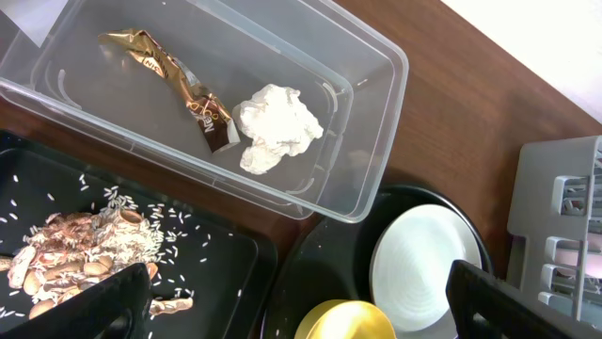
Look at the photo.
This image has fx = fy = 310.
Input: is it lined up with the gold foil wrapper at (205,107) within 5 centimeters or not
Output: no
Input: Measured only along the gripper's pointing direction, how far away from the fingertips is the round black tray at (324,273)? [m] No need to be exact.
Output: 0.20
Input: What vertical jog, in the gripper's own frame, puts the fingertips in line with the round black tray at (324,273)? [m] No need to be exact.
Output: down 0.20
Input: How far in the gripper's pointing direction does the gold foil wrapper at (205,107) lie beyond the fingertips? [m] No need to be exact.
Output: 0.22
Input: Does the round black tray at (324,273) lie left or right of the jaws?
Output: right
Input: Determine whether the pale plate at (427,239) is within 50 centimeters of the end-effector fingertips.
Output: yes
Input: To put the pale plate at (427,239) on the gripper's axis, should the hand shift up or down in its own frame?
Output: down
